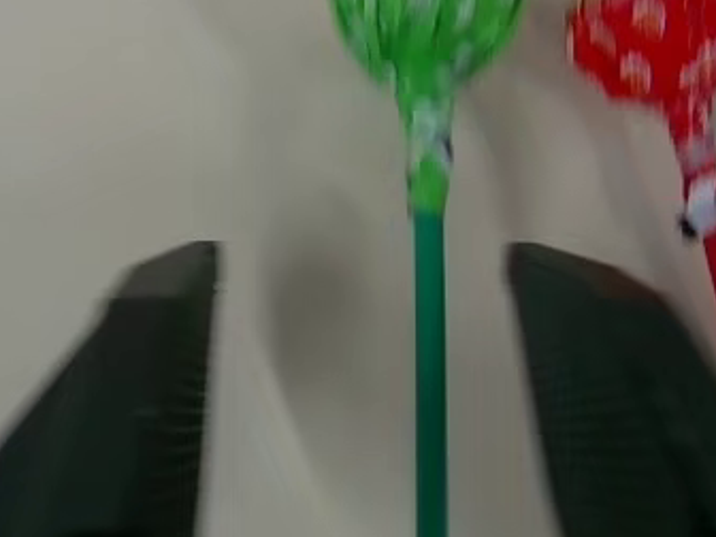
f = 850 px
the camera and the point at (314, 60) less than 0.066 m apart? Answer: No
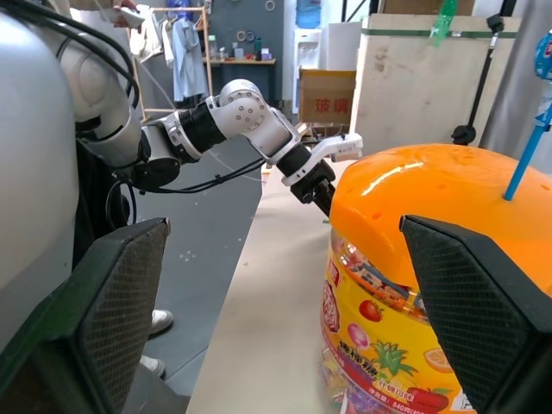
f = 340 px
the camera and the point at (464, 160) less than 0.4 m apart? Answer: Yes
